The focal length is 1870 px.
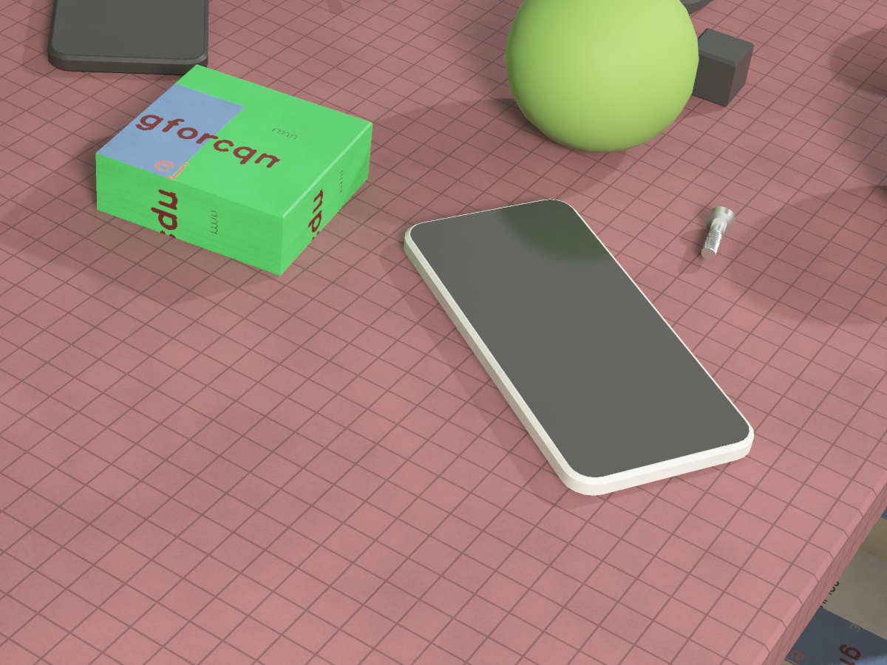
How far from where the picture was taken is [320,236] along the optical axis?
73.3cm

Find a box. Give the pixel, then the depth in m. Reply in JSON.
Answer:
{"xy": [234, 168], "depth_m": 0.713}

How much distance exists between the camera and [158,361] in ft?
2.18

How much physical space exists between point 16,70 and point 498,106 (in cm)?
20.9

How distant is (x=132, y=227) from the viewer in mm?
725

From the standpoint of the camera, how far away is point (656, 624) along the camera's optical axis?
0.59m

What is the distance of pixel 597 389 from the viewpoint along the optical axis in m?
0.67

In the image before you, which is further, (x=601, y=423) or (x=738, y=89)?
(x=738, y=89)

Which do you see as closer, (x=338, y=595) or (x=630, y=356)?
(x=338, y=595)

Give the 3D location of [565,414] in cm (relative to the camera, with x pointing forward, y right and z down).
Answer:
(65.2, 4.3, 2.9)

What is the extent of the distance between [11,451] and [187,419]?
6.0 cm

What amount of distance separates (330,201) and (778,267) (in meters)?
0.18

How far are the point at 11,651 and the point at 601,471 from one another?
0.20m

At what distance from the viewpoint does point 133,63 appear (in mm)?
805

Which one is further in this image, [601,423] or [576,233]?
[576,233]

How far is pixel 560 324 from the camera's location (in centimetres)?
69.1

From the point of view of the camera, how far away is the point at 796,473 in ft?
2.14

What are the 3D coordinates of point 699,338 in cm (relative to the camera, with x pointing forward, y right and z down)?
(70.6, 9.7, 0.2)

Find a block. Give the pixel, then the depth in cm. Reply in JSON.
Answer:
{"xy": [721, 66], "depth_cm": 82.5}
